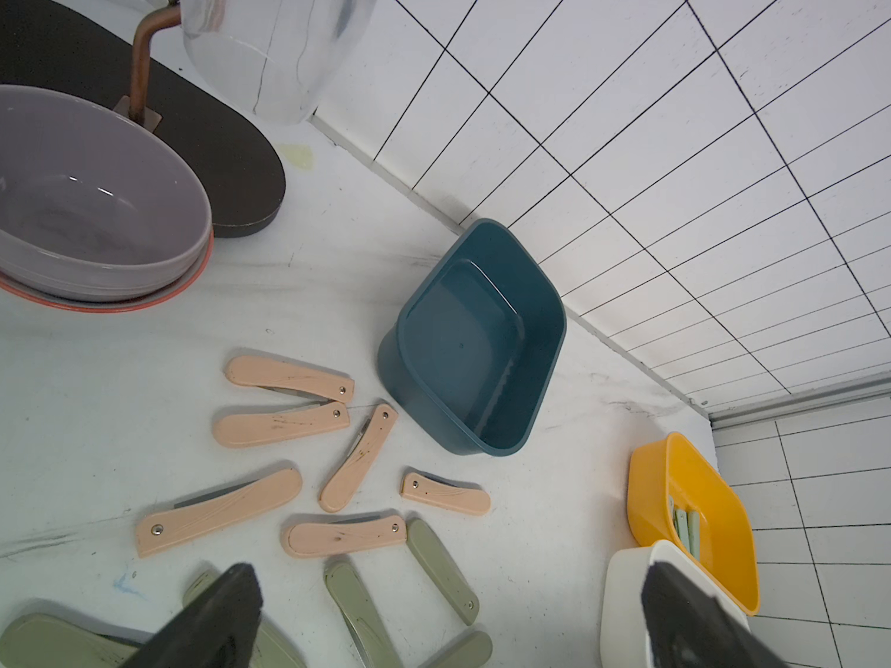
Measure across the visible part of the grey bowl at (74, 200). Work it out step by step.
True size ≈ 10.8 cm
Opposite edges: (21, 281), (98, 105)
Size in pixels = sqrt((98 - 21)^2 + (281 - 105)^2) = 192 px
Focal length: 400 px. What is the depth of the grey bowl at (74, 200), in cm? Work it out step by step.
Depth = focal length * true size / size in pixels = 400 * 10.8 / 192 = 22.5 cm
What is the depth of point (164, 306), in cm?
28.6
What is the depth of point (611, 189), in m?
0.480
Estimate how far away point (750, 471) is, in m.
0.795
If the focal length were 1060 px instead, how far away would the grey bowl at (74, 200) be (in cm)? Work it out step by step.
Depth = focal length * true size / size in pixels = 1060 * 10.8 / 192 = 59.6 cm
